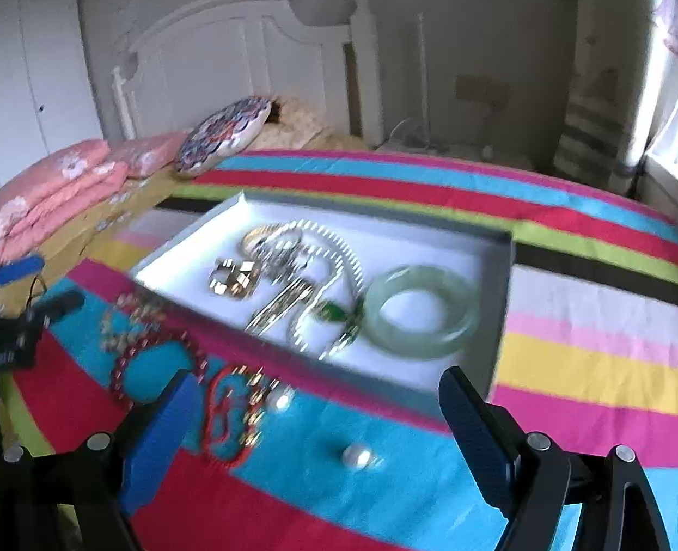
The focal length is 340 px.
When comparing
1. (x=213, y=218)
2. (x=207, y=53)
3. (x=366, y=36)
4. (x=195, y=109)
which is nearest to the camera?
(x=213, y=218)

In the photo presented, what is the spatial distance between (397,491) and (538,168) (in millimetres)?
1095

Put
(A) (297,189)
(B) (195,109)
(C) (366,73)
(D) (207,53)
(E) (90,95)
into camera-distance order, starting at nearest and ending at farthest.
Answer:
(A) (297,189) < (C) (366,73) < (D) (207,53) < (B) (195,109) < (E) (90,95)

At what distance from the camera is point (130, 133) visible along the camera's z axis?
159.9cm

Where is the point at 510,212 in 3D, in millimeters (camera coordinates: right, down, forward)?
(200, -74, 350)

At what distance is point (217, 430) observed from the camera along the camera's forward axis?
0.171 meters

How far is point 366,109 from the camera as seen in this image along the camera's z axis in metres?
1.081

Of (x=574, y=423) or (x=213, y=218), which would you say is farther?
(x=213, y=218)

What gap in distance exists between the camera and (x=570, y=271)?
10.10 inches

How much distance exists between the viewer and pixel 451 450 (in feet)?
0.503

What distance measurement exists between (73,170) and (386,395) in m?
1.355

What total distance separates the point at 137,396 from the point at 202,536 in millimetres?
112

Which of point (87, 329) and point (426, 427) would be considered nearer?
point (426, 427)

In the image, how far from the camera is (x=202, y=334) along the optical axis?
23.2 cm

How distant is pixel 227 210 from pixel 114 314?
0.545 ft

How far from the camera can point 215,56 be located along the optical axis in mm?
1139

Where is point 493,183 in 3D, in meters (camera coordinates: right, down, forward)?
(0.211, -0.126, 0.414)

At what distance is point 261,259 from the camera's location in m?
0.289

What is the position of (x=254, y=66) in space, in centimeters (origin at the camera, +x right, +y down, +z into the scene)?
(-32.3, -83.7, 111.9)

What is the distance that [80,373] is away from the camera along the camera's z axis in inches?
8.11

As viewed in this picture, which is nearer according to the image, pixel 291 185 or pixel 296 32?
pixel 291 185

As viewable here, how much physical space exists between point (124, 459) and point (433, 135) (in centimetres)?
119.5

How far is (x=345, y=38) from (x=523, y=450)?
4.022ft
